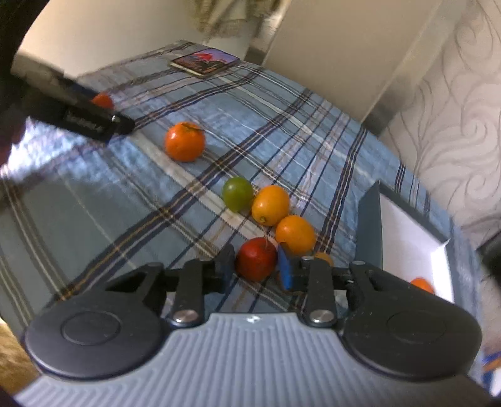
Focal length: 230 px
Looking at this photo, is the small red fruit seen at (257, 258) or the bigger orange farther from where the picture was taken? Return JSON. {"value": "bigger orange"}
Is the green fruit seen at (237, 193)'s width under 0.01 meters? Return JSON. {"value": false}
Distance from the small red fruit seen at (257, 258) to the white-lined box seen at (369, 225)? (in m) Return JSON. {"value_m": 0.134}
